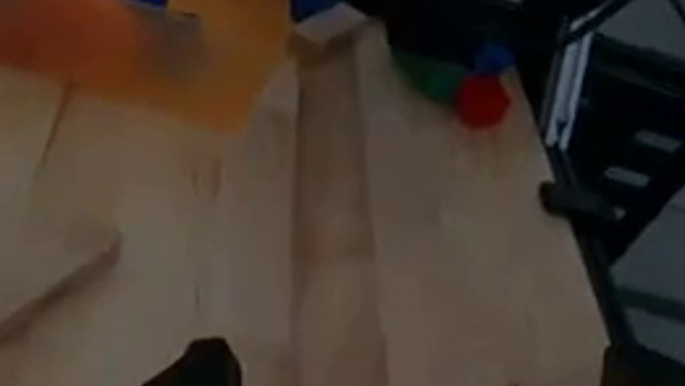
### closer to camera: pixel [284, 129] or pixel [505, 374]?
pixel [505, 374]

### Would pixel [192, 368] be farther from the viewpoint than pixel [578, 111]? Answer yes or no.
no

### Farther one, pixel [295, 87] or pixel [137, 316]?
pixel [295, 87]

